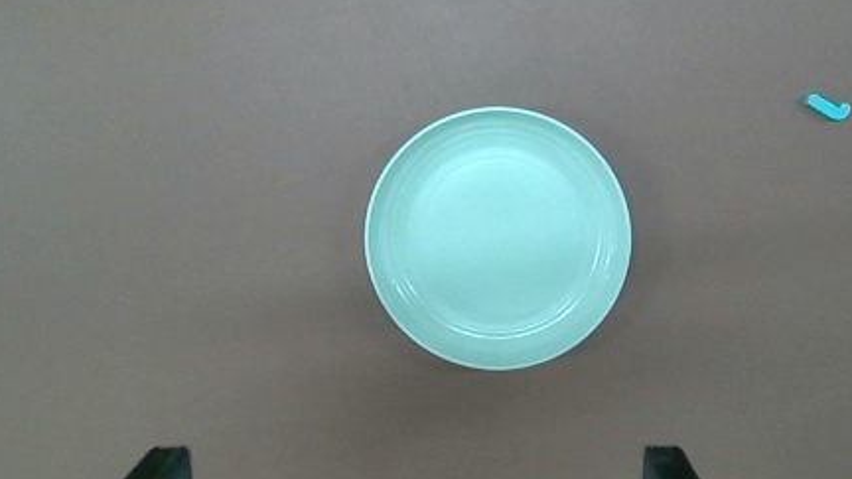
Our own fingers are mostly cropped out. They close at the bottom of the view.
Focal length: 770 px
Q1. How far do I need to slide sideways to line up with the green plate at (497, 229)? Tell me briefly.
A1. About 3.3 centimetres to the right, I think.

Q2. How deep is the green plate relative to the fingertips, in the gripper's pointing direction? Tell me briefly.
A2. About 42.5 centimetres.

